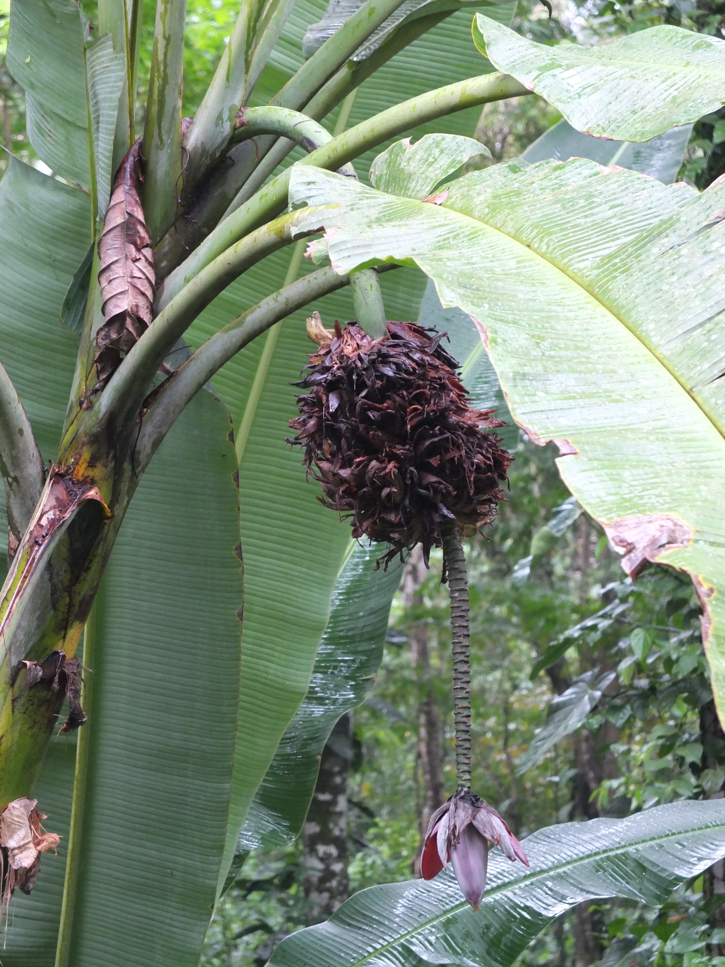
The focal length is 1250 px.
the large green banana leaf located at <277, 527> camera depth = 1.99 m.
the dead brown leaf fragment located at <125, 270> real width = 0.07 m.
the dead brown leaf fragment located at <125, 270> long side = 0.32 m.
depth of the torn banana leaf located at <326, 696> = 2.15 m.
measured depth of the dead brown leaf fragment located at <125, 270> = 1.55 m.
